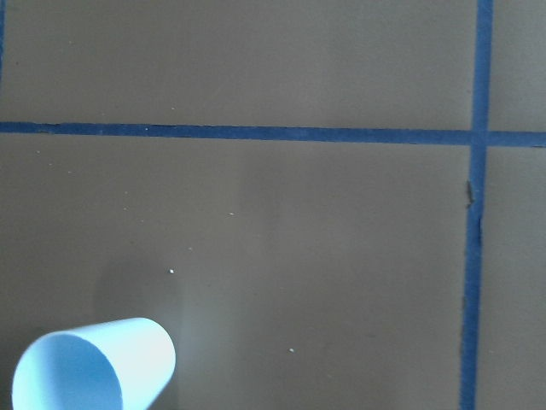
How much more depth does point (287, 16) have than point (511, 394)?
Options: 0.021 m | 0.043 m
0.043 m
For point (382, 212) and point (107, 128), which is farther from the camera?
Options: point (107, 128) | point (382, 212)
point (107, 128)
Find out if point (381, 339) is farther than 0.1 m from the camera
Options: No | Yes
Yes
What's the camera's distance to point (281, 161)?
Options: 0.293 m | 0.099 m | 0.170 m
0.293 m
What's the range from the camera to point (241, 85)?
Options: 0.302 m | 0.572 m | 0.160 m
0.302 m
